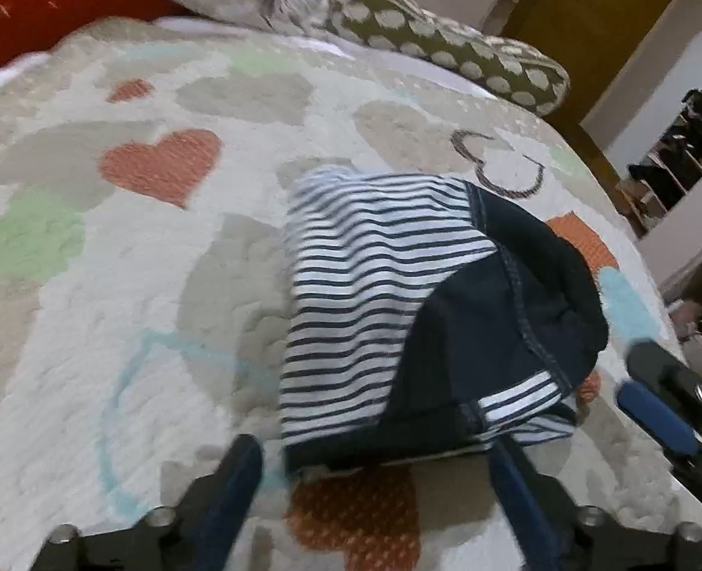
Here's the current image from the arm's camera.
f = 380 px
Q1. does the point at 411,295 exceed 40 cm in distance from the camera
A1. no

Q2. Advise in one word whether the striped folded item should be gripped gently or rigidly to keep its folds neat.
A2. Gently

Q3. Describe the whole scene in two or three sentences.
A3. A folded garment in dark fabric and black-and-white stripes lies on a pale bedspread printed with colourful hearts. A green cushion with light dots rests at the far edge of the bed, and shelves holding dark items are partly visible on the right. Dark gripper parts show along the bottom and right edges.

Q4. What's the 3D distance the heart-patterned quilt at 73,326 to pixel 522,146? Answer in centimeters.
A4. ~48.1 cm

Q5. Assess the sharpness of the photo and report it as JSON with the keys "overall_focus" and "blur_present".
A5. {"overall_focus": "somewhat soft", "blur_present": true}

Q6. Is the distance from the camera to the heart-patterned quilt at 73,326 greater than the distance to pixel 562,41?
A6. no

